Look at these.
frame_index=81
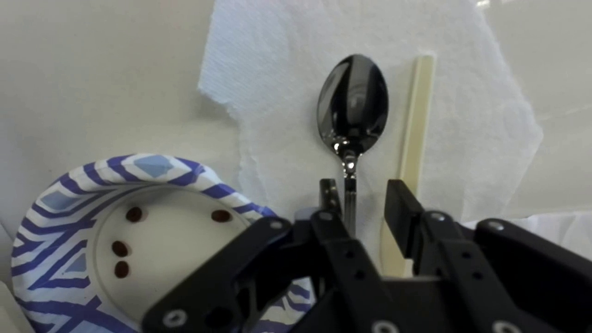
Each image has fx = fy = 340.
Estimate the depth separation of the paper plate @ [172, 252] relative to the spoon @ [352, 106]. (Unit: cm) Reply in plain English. Along the optical axis, the paper plate @ [172, 252] is offset behind the spoon @ [352, 106] by 5.5cm.
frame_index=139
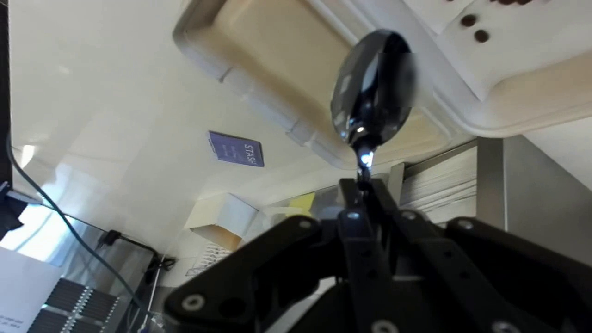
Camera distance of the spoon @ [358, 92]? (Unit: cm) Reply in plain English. The spoon @ [358, 92] has a depth from the camera of 15.6cm.
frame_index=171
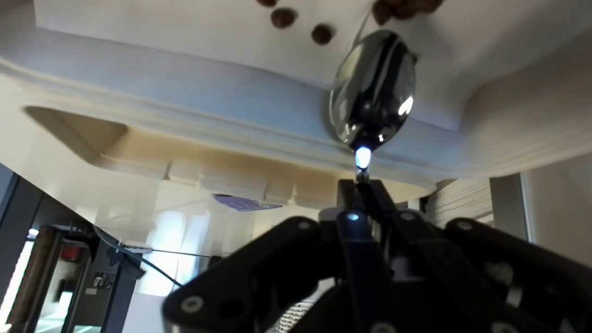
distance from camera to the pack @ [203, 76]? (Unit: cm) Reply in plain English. The pack @ [203, 76] is at a depth of 15.4cm.
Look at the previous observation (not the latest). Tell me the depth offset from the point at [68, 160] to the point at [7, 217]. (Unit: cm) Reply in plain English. Compared with the point at [68, 160], the point at [7, 217] is farther from the lens by 40.7cm.
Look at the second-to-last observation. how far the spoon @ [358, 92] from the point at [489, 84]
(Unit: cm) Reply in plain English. Going straight from the spoon @ [358, 92] to the point at [489, 84] covers 15.9cm.
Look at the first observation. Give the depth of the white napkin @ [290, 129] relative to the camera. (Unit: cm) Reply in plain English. From where the picture was taken, the white napkin @ [290, 129] is about 17.8cm away.
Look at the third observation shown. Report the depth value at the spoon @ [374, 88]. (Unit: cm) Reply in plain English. In camera coordinates, the spoon @ [374, 88] has a depth of 13.9cm.
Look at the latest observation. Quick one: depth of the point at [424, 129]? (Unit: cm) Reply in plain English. From where the picture was taken, the point at [424, 129] is about 17.7cm away.
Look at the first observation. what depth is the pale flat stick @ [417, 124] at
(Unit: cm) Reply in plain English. Relative to the camera, the pale flat stick @ [417, 124] sits at a depth of 17.6cm.
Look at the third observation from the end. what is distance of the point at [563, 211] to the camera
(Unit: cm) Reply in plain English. From where the picture was taken, the point at [563, 211] is about 19.1cm away.
